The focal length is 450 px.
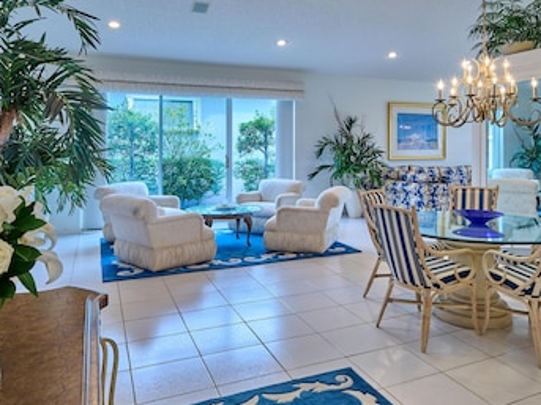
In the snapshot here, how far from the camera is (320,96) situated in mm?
8175

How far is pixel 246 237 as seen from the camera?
6674 mm

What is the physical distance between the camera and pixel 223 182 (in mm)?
7937

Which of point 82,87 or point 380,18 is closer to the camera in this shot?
point 82,87

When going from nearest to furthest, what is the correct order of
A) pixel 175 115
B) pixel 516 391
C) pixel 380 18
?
pixel 516 391
pixel 380 18
pixel 175 115

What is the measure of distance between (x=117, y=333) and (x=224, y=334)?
0.77 m

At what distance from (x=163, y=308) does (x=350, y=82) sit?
19.4 ft

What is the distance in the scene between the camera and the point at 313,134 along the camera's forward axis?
8210 mm

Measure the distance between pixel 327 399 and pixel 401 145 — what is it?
278 inches

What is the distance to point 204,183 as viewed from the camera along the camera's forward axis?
25.6ft

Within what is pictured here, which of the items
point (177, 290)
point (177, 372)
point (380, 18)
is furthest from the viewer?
point (380, 18)

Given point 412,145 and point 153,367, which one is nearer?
point 153,367

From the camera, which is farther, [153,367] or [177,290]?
[177,290]

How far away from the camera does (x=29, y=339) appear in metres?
1.44

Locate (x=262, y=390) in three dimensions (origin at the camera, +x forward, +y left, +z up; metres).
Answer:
(2.66, 0.02, -1.01)

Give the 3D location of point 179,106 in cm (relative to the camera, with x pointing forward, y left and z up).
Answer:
(761, 151, 167)

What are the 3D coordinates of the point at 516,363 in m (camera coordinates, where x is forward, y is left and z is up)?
(2.77, -1.53, -0.98)

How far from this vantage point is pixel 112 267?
17.3 feet

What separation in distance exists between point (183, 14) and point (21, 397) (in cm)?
523

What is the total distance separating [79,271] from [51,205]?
7.19 ft

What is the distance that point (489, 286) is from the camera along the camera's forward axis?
10.2 ft

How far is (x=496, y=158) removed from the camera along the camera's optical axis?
545cm

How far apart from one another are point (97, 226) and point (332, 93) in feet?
15.0
